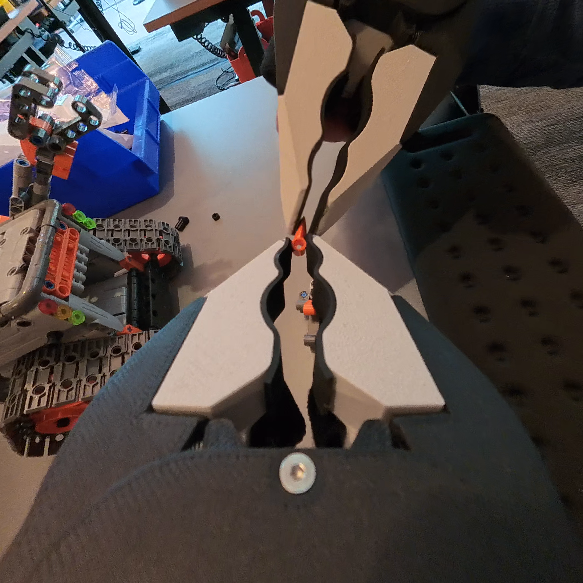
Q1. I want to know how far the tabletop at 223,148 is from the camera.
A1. 0.358 metres

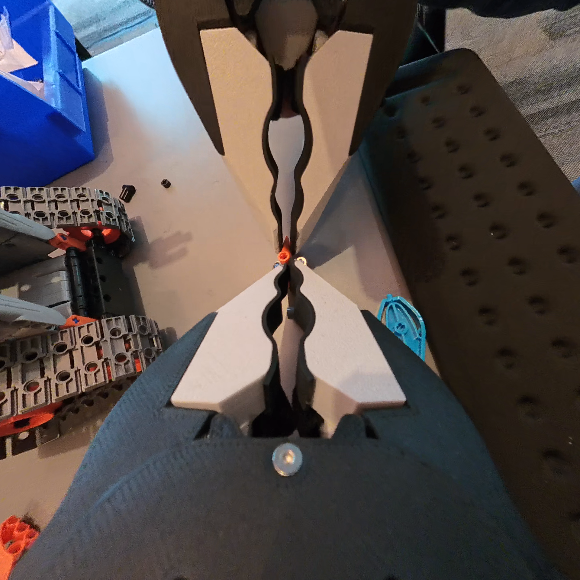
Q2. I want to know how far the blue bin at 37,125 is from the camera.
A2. 0.215 metres

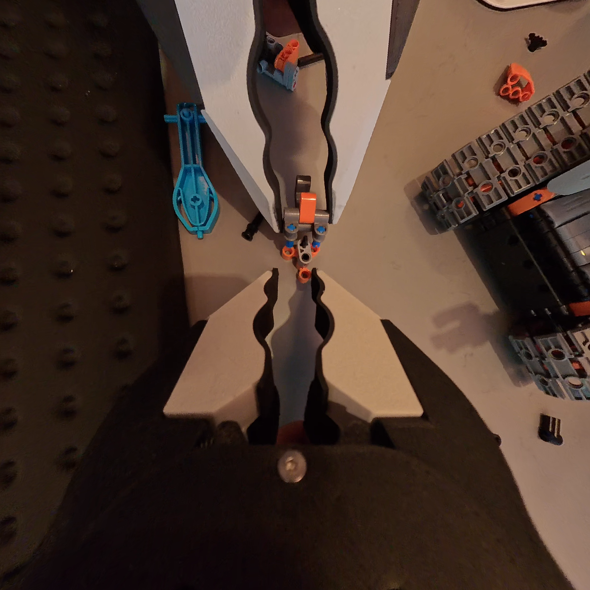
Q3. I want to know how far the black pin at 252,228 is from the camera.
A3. 0.154 metres

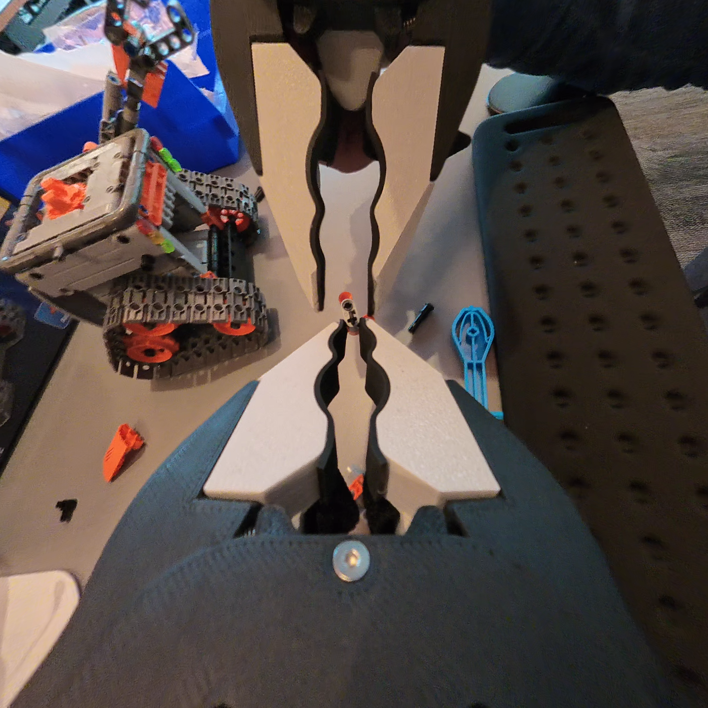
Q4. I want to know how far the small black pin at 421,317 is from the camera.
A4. 0.211 metres

